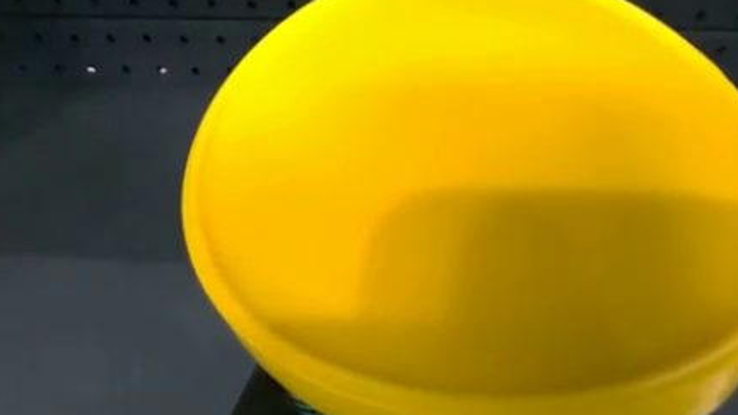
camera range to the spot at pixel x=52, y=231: 329 millimetres.
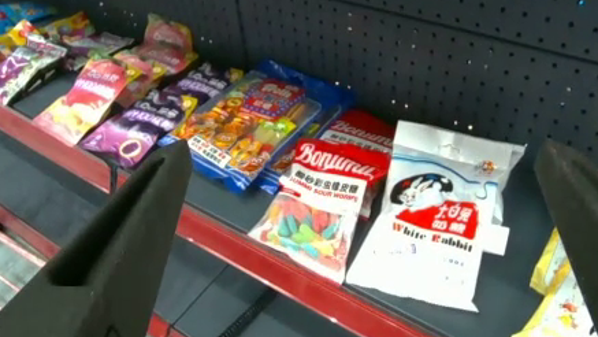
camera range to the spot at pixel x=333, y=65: 693 millimetres.
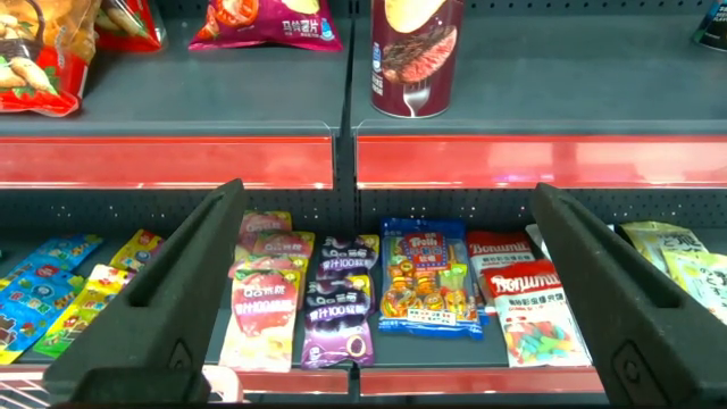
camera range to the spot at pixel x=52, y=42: 308 millimetres.
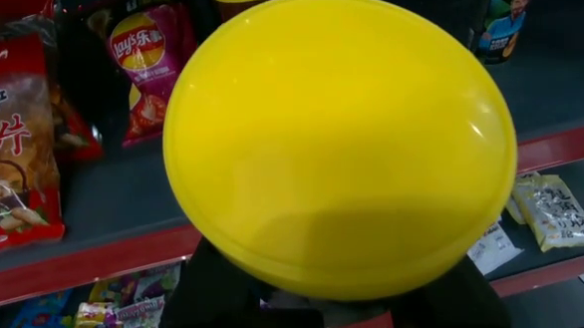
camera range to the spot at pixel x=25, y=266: 346 millimetres.
